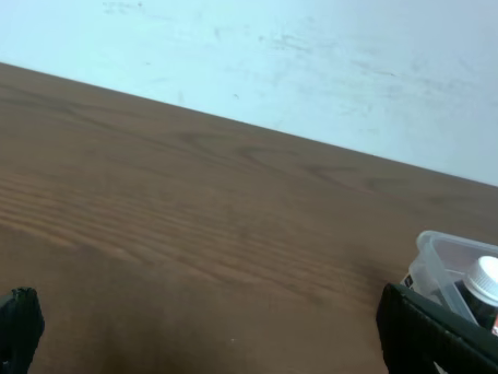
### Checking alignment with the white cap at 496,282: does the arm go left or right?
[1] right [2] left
1

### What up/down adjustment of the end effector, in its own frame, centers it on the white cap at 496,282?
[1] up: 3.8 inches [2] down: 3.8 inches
2

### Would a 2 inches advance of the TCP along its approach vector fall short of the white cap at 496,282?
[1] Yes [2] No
1

